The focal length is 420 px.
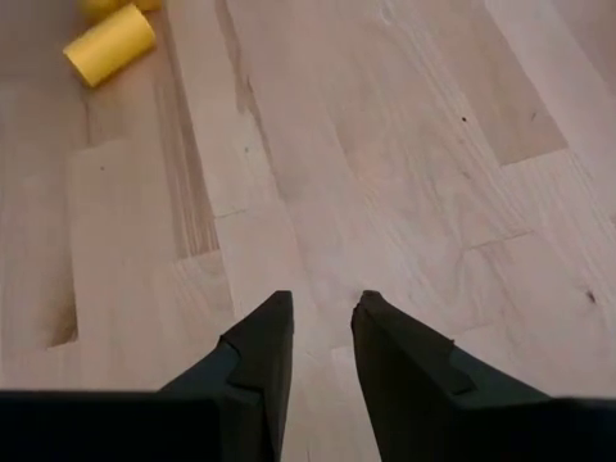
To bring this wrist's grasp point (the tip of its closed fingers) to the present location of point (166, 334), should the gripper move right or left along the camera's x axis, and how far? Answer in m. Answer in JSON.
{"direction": "left", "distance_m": 0.088}

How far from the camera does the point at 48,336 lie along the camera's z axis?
9.41 inches

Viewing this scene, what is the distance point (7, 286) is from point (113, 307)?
0.239 feet

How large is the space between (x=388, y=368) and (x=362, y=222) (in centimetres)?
18.6

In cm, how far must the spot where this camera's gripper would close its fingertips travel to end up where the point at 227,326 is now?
14.5

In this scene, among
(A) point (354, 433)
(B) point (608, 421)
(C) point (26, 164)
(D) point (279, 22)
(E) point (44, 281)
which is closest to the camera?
(B) point (608, 421)

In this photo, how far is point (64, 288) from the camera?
0.25 meters

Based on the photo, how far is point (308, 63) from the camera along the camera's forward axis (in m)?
0.30

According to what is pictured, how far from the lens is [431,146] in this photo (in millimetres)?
279

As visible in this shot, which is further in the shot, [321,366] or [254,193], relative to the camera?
[254,193]

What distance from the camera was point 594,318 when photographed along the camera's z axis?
23.9cm

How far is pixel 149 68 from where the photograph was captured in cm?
30.6

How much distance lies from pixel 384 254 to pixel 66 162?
22.5cm

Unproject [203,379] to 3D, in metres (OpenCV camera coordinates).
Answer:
(-0.015, 0.022, 0.059)

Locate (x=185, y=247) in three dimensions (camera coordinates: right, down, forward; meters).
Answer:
(-0.077, 0.010, 0.257)

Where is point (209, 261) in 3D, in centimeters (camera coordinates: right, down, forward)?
(-6.1, 1.9, 25.4)

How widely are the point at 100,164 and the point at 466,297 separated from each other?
0.825 ft

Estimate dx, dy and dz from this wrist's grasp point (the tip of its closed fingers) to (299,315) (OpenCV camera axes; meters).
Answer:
(-0.010, 0.030, 0.133)

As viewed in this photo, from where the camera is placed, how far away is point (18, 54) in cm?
31.4

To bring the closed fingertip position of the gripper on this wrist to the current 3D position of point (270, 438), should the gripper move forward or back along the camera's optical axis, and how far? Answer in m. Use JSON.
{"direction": "back", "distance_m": 0.044}

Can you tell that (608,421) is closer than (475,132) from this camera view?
Yes

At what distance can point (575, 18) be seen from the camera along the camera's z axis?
1.031 feet

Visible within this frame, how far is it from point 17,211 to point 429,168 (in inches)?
10.84

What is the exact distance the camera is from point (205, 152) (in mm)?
281

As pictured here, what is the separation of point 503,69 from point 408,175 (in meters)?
0.11

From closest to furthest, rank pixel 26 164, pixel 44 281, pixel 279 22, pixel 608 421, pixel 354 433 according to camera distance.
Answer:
pixel 608 421, pixel 354 433, pixel 44 281, pixel 26 164, pixel 279 22

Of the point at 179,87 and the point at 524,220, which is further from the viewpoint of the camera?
the point at 179,87
